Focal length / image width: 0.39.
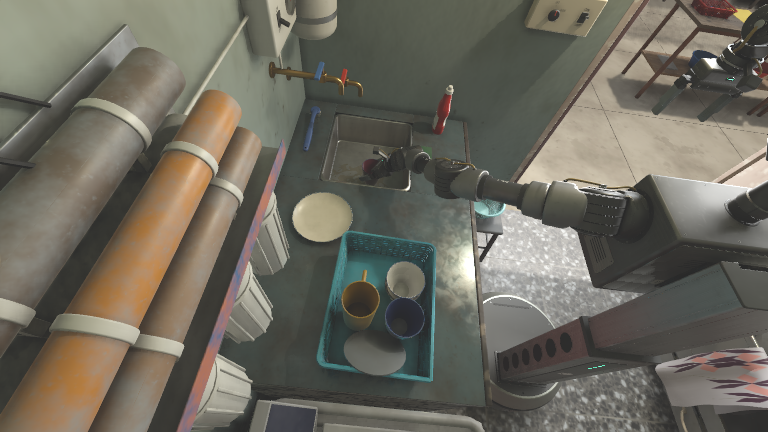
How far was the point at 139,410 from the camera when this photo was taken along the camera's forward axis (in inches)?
12.13

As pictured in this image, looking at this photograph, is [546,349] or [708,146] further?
[708,146]

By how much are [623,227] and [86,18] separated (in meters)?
0.99

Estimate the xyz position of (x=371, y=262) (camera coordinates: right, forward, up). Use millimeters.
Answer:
(-42, 1067, -155)

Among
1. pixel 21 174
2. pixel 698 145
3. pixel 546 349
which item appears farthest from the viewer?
pixel 698 145

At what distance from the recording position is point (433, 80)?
4.460ft

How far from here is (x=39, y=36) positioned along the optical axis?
0.33 m

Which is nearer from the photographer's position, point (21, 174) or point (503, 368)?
point (21, 174)

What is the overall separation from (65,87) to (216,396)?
1.417 feet

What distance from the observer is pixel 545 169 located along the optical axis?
8.486ft

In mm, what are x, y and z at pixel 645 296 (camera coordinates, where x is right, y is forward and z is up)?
(642, 785, -198)

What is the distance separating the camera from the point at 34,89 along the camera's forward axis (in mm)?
333

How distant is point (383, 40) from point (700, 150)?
3372 mm

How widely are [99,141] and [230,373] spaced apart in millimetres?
378

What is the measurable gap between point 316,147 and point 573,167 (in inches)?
89.05

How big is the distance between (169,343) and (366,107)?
4.389 feet

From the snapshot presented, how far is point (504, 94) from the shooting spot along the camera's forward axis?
4.553ft

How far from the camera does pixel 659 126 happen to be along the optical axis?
3070 millimetres

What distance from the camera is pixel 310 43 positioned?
126.8cm

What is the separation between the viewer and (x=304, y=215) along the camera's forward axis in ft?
3.73

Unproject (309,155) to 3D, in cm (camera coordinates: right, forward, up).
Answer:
(-30.2, 129.6, 24.5)

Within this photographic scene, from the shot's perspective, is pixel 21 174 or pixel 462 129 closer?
pixel 21 174

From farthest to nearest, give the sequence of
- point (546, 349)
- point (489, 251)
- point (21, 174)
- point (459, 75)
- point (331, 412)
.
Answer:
point (489, 251), point (459, 75), point (546, 349), point (331, 412), point (21, 174)
